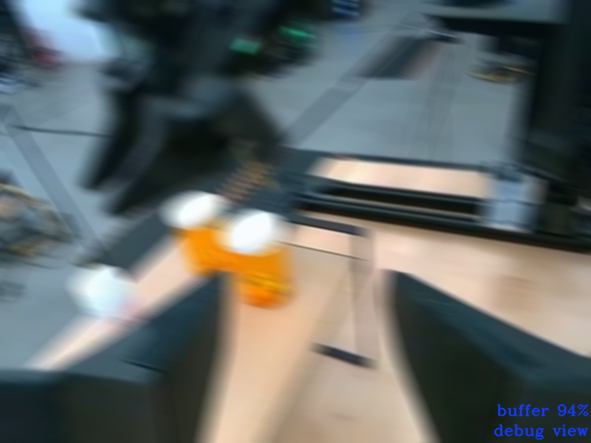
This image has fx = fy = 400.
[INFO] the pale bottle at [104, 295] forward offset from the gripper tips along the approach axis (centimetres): 15.1
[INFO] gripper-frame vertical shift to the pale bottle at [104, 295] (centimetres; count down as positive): +8.8
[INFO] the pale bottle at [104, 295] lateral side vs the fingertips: left
